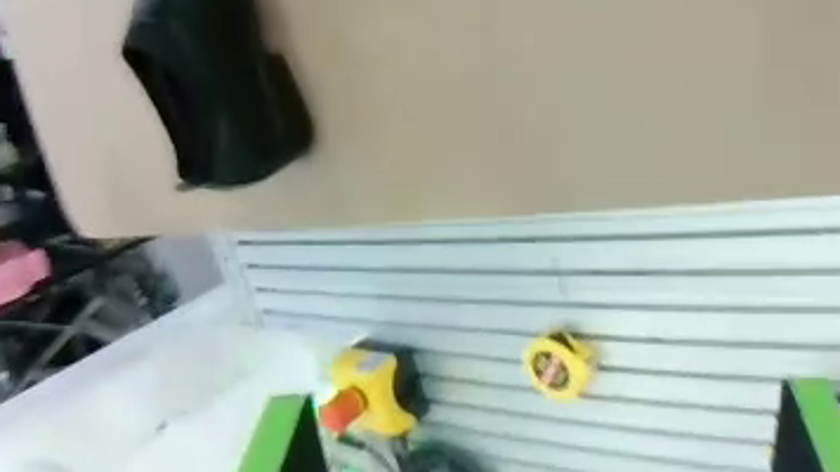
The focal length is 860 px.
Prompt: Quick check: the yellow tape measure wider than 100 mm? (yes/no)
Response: No.

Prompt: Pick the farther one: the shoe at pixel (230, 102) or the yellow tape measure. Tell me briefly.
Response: The yellow tape measure, I'd say.

